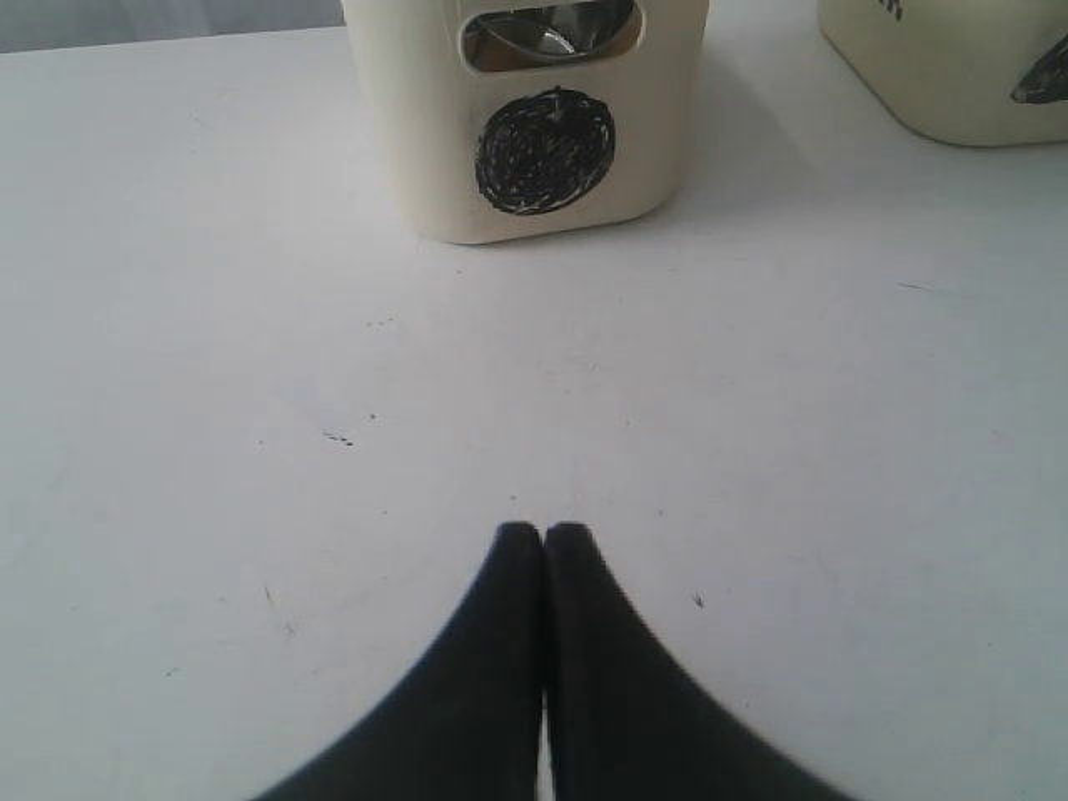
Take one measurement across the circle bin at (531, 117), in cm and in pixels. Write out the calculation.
Physical size: about 14.8 cm
Edges: (377, 121), (688, 121)
Size in the image = 688 - 377 = 311 px
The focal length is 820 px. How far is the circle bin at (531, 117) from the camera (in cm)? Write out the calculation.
Distance from the camera = focal length * physical size / size in the image = 820 * 14.8 / 311 = 39.0 cm
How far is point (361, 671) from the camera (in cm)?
24.8
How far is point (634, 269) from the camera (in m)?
0.398
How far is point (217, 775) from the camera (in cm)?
22.7
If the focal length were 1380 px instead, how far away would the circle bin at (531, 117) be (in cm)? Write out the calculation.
Distance from the camera = focal length * physical size / size in the image = 1380 * 14.8 / 311 = 65.7 cm
